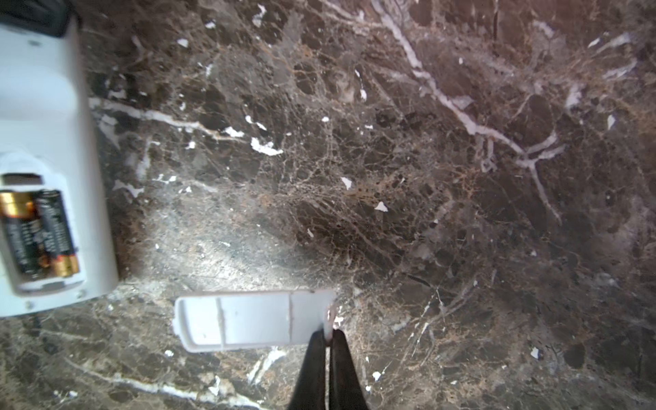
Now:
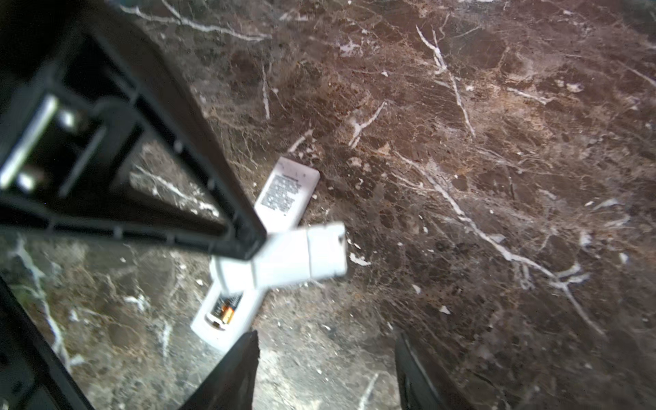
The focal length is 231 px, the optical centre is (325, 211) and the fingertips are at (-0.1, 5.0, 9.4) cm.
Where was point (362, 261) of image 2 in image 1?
[270, 149]
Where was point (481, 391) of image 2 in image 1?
[415, 293]
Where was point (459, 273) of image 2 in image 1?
[404, 157]
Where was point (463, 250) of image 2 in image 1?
[414, 124]
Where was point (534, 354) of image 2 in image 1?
[480, 248]
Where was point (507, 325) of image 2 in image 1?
[455, 218]
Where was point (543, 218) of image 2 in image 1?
[528, 69]
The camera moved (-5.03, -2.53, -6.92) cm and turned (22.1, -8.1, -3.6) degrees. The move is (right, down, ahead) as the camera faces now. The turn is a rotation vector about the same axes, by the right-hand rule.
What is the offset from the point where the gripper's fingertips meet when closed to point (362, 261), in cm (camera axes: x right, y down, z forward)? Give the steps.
In image 1: (270, 149)
Lens distortion: small
With the camera's turn undone = (270, 149) rotated by (-22.1, 8.1, 3.6) degrees = (306, 238)
Disparity in x = 306 - 362 = -56 px
Pixels from centre = 306 - 325 = -19 px
Depth = (focal length * move right - pixels from centre * move ahead) / disparity = (231 * (-5.03) - (-19) * (-6.92)) / (-56) = (-1161.93 - 131.48) / (-56) = -1293.41 / (-56) = 23.1 cm
Right of the camera ~ 3.7 cm
Down from the camera ~ 4.7 cm
From the fingertips = (right, down, depth) - fingertips = (3.7, 4.7, 23.1) - (-0.1, 5.0, 9.4) = (3.8, -0.3, 13.7) cm
Between the fingers? no
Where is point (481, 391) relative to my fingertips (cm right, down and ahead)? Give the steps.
In image 1: (415, 293)
Lens distortion: small, but non-square pixels can throw off triangulation
Estimated depth ~ 18.8 cm
Right of the camera ~ 12.8 cm
Down from the camera ~ 13.8 cm
From the fingertips = (right, down, depth) - fingertips = (12.8, 13.8, 18.8) - (-0.1, 5.0, 9.4) = (12.9, 8.8, 9.4) cm
Between the fingers? no
